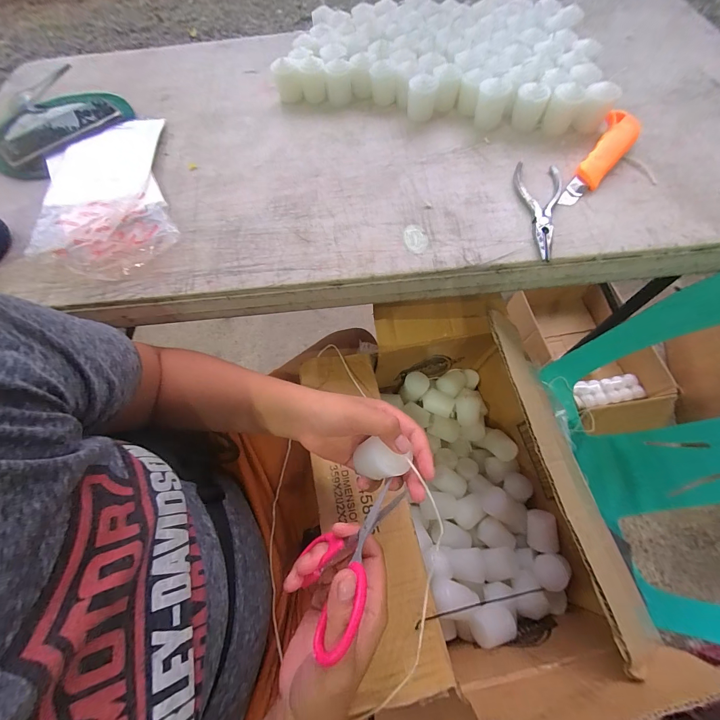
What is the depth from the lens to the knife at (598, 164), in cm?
39.2
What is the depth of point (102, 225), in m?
0.349
